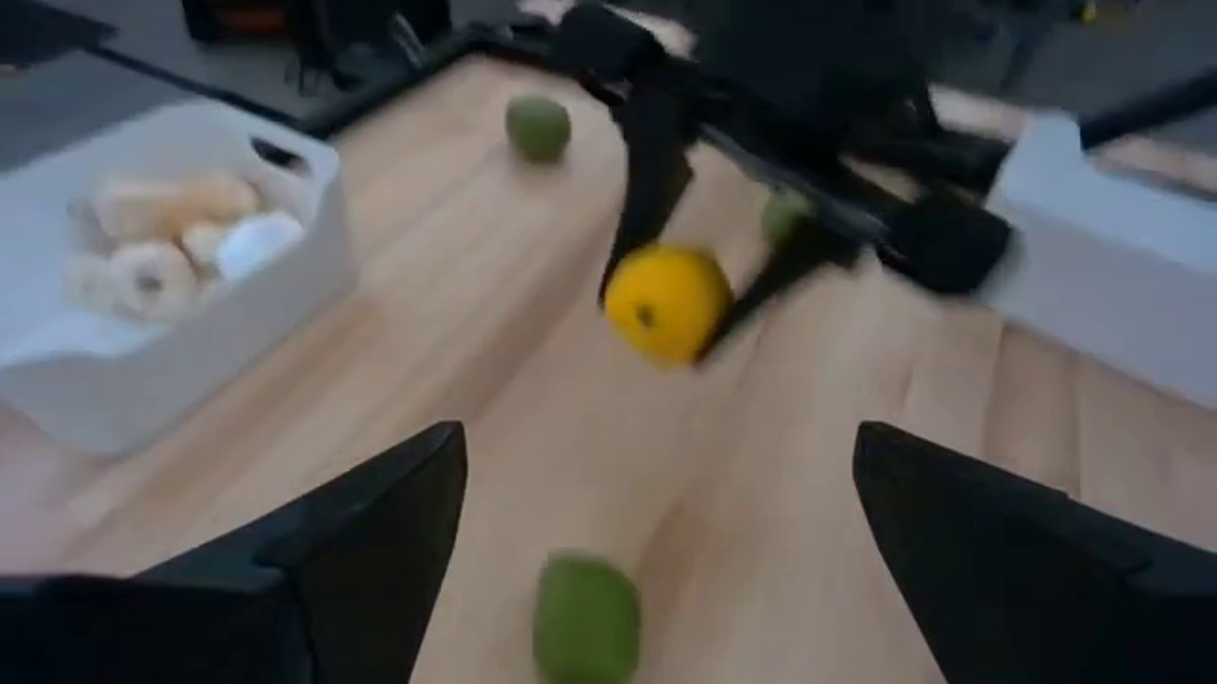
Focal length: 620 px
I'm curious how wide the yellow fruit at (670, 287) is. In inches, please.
1.8in
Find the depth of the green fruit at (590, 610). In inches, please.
9.0in
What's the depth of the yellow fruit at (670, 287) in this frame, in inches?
9.8in
